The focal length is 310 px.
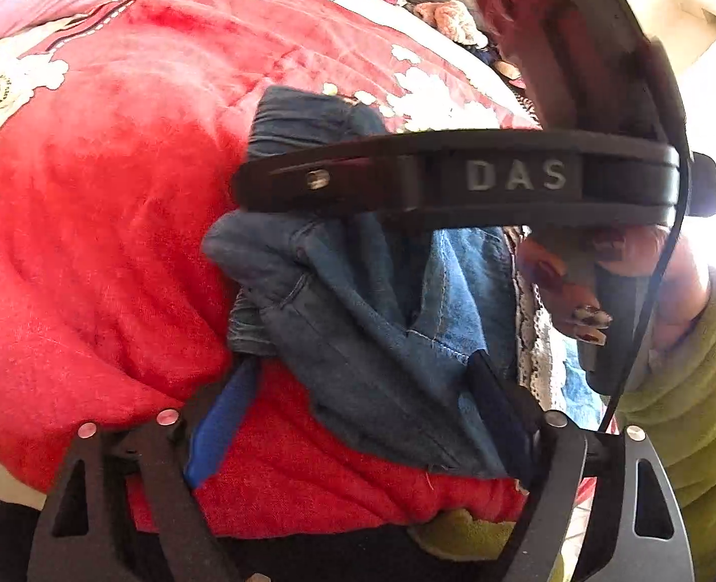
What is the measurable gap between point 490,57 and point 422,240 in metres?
1.91

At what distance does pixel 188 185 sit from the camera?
0.11 meters

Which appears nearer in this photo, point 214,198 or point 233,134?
point 214,198

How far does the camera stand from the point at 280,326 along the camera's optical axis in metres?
0.09

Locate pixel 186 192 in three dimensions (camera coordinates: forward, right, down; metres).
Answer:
(0.107, -0.070, -0.039)

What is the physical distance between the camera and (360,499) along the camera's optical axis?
10.6 cm

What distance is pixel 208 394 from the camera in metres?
0.08

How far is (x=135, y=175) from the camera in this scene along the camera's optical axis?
0.10 metres

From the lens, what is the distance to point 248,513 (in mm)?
78

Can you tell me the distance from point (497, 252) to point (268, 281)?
15.6cm

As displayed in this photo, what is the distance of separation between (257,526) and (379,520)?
5.9 cm

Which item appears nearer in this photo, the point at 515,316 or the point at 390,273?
the point at 390,273

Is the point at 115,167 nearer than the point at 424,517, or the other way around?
the point at 115,167

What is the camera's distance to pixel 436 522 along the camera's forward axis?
130mm

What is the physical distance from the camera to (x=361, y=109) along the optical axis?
0.10 m

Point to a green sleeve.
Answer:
(704, 383)

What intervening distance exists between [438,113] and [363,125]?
0.26 metres

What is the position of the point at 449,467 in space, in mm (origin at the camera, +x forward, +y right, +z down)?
(110, 37, 73)

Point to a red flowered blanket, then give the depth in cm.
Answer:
[109,257], 8.5 cm
